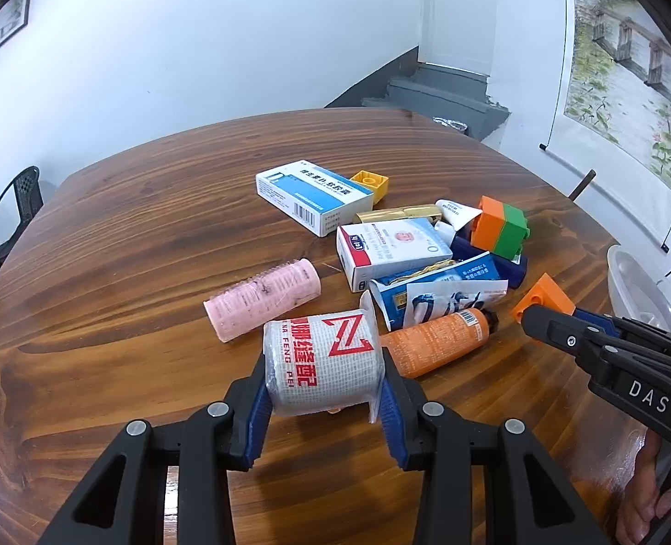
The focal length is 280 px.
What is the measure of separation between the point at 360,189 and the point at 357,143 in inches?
8.78

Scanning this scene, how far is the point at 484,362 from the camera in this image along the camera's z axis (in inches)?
6.01

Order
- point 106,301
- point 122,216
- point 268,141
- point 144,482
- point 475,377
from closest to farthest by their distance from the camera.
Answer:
point 144,482 → point 475,377 → point 106,301 → point 122,216 → point 268,141

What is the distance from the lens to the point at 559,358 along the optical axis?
15.0cm

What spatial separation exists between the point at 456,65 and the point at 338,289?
1.986 metres

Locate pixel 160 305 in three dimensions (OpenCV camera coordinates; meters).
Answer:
(-0.128, 0.023, 0.178)

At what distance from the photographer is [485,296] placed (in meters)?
0.164

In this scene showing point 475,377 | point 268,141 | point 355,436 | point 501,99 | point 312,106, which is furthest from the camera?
point 312,106

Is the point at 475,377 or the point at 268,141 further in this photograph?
the point at 268,141

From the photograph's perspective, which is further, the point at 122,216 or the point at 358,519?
the point at 122,216

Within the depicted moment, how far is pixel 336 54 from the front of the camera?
1.452 meters

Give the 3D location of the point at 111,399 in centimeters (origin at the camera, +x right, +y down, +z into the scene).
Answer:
(-13.8, 7.8, 11.9)

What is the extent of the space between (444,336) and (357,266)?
6.8 cm

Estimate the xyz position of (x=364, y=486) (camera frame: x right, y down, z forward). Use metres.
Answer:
(0.015, 0.098, 0.103)

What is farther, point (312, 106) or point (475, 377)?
point (312, 106)

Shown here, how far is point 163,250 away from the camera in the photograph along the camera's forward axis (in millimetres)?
223

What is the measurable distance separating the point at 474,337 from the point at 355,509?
0.110 m

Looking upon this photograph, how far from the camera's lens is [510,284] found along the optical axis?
19.8cm

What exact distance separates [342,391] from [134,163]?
0.580 meters

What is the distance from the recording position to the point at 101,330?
155 mm

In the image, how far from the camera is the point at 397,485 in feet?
0.335

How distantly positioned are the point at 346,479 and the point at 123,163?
64.5cm

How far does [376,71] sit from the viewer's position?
1.629m
